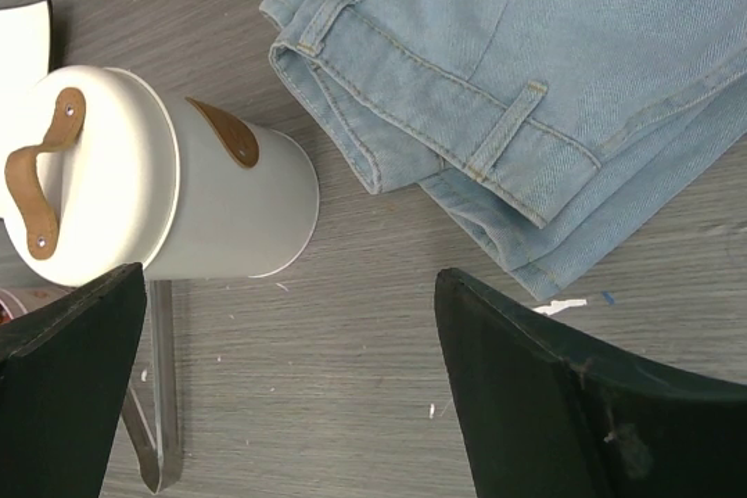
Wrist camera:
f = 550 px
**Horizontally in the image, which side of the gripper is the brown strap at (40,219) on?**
left

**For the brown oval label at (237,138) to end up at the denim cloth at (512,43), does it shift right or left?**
right

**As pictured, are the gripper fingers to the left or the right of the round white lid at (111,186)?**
right

